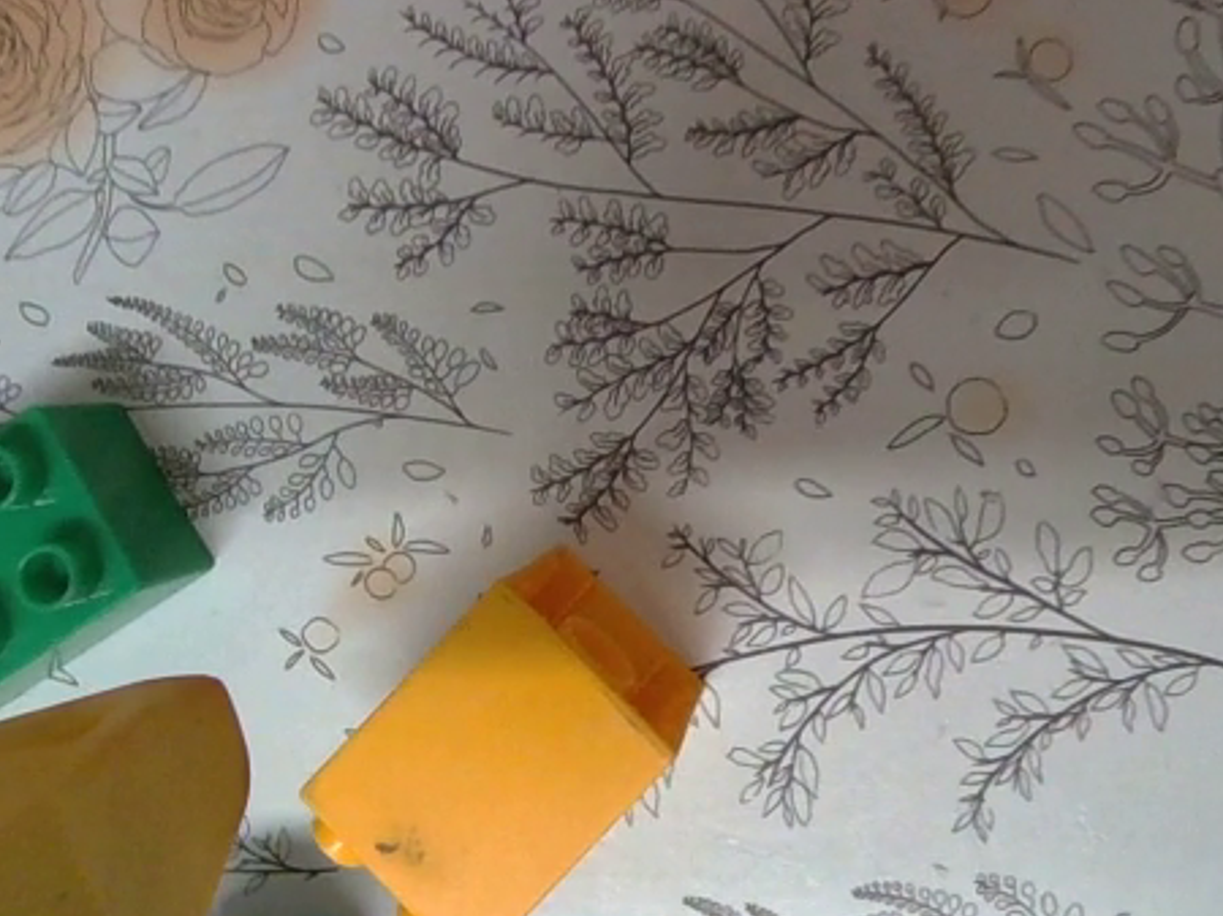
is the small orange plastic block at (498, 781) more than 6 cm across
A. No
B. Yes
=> A.
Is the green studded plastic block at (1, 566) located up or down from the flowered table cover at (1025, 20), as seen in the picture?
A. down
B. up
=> A.
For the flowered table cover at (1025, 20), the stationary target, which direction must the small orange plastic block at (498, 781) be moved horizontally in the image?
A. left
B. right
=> B.
